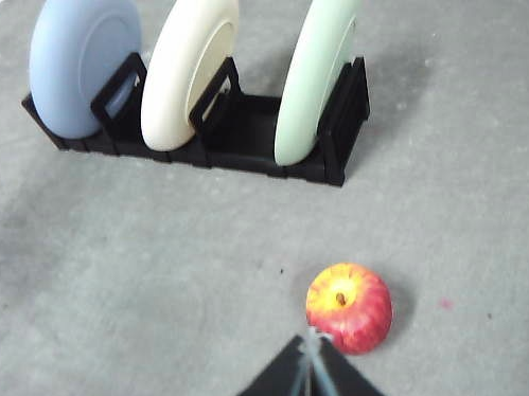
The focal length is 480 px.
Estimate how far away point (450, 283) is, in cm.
43.3
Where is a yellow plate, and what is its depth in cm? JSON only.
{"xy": [188, 72], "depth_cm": 44.8}
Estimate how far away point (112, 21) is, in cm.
53.4
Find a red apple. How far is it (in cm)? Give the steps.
Position in the image: (349, 307)
Opposite edges: (317, 276), (386, 336)
Size in pixels = √((386 − 317)² + (336 − 276)²) = 91 px
True size ≈ 7.3 cm
Distance = focal length × true size ÷ size in pixels = 480 × 7.3 ÷ 91 = 38.5 cm
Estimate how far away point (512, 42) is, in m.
0.59
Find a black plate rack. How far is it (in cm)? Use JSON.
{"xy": [223, 127], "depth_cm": 58.9}
